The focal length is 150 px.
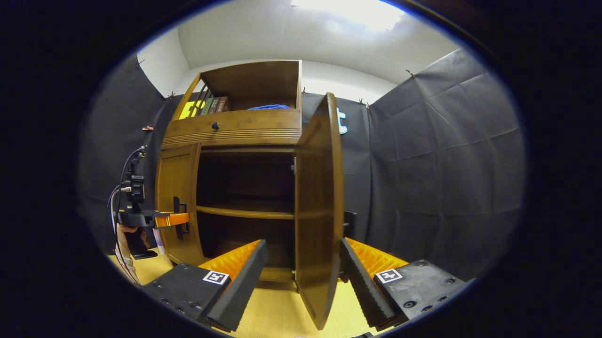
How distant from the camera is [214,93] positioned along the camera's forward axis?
77.8cm

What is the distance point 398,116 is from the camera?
2.752 ft

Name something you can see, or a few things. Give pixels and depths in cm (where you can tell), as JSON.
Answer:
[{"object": "cabinet", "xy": [235, 129], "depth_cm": 45.5}, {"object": "pale wooden floor", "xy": [277, 312]}, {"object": "small knob", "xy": [215, 126], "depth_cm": 43.2}]

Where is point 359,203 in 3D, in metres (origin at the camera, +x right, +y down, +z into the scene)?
(0.446, 0.267, 1.087)

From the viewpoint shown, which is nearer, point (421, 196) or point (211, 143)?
point (211, 143)

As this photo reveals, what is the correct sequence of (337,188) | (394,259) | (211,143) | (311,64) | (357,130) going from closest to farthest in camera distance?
(394,259) < (337,188) < (211,143) < (357,130) < (311,64)

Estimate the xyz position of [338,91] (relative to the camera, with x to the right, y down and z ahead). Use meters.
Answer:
(0.484, -1.206, 1.674)

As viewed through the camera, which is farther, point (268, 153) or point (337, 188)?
point (268, 153)

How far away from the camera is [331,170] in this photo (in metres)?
0.16

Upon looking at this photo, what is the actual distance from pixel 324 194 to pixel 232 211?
1.225ft

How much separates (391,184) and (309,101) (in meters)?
1.02

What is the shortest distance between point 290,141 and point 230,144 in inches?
7.77

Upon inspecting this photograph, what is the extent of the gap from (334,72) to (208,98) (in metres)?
2.09

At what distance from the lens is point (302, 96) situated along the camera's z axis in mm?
1211

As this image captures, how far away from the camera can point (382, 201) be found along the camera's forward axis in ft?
3.16

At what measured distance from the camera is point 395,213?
82.5 cm

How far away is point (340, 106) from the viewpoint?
1.23 metres

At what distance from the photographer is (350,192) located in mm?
1089
